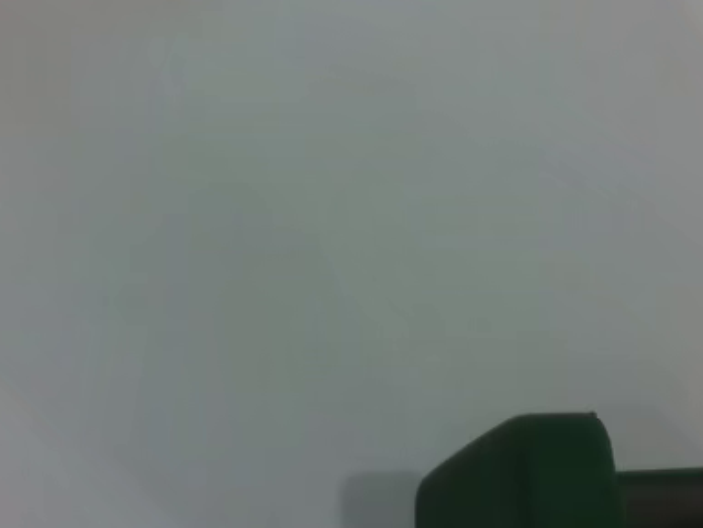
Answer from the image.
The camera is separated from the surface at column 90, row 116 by three hundred three millimetres.
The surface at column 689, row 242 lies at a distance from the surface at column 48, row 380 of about one hundred sixty-four millimetres.
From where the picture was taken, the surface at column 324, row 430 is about two hundred sixty-nine millimetres away.
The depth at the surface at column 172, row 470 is two hundred sixty-three millimetres.
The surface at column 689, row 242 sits two hundred eighty-six millimetres from the camera.
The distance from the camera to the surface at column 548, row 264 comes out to two hundred eighty-three millimetres.
